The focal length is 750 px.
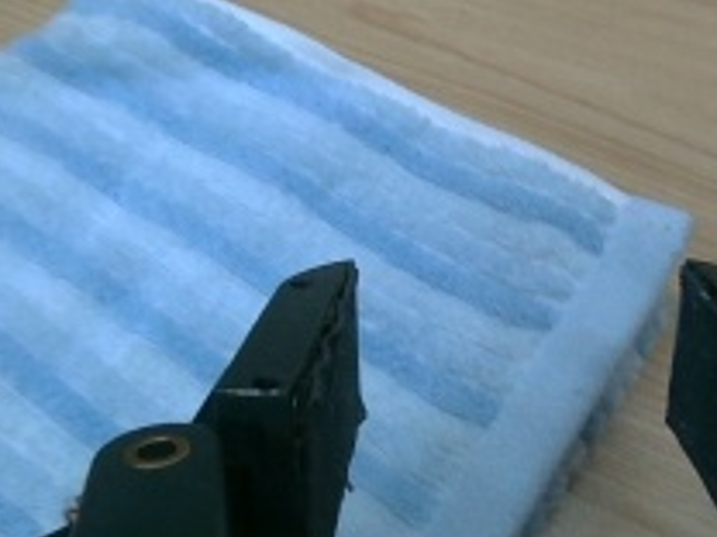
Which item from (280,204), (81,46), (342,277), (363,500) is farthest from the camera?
(81,46)

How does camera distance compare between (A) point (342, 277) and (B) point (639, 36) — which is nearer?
(A) point (342, 277)

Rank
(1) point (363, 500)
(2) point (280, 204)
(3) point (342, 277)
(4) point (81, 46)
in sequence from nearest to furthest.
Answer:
1. (3) point (342, 277)
2. (1) point (363, 500)
3. (2) point (280, 204)
4. (4) point (81, 46)

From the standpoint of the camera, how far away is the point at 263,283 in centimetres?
13.8

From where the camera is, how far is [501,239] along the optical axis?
13.3cm

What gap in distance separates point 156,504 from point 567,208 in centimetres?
9.2

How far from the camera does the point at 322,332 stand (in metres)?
0.083

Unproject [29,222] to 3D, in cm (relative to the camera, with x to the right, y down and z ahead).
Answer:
(-6.1, -0.9, 14.9)

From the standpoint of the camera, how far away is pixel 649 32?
182 mm

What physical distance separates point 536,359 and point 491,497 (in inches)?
0.91

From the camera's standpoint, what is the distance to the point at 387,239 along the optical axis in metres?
0.139

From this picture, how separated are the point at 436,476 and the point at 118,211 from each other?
3.12 inches

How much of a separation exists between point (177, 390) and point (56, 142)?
63mm

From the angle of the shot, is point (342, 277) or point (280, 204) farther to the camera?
point (280, 204)

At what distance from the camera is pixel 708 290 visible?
86mm

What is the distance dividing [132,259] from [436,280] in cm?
5.6

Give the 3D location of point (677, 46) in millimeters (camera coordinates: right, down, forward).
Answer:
(79, -55, 178)

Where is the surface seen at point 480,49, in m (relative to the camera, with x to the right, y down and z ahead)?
(0.031, -0.054, 0.184)

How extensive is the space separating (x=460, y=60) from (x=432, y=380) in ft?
0.303

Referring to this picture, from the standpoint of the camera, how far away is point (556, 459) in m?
0.110

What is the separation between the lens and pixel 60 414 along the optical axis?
0.128 meters

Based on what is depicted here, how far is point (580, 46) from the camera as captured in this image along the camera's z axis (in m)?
0.181

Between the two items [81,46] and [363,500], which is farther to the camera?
[81,46]
